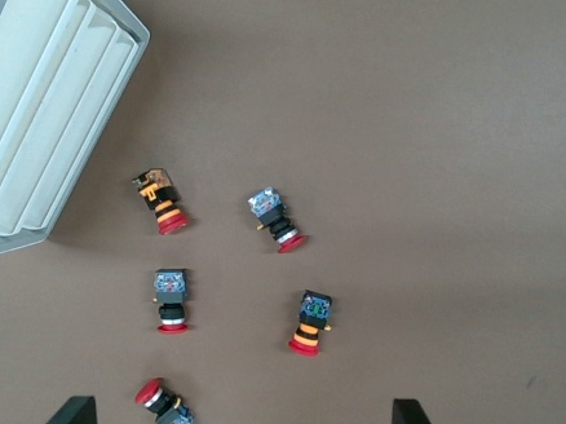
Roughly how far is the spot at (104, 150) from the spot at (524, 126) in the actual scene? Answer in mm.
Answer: Somewhere around 517 mm.
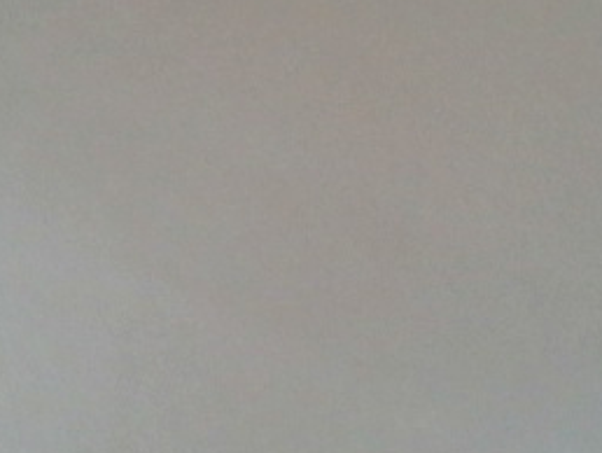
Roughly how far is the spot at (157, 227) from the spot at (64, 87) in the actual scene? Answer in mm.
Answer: Somewhere around 96 mm.
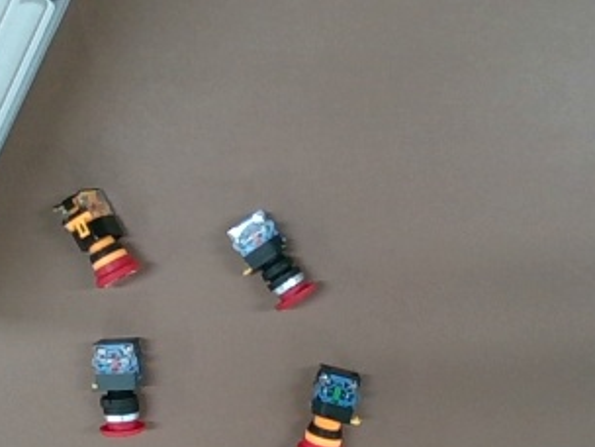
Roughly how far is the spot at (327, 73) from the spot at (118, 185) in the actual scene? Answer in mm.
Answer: Somewhere around 192 mm.
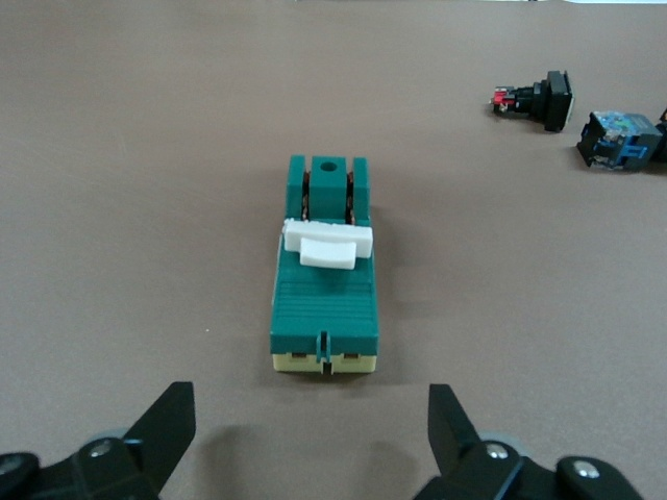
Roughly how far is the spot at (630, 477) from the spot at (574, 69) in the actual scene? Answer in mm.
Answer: Somewhere around 439 mm.
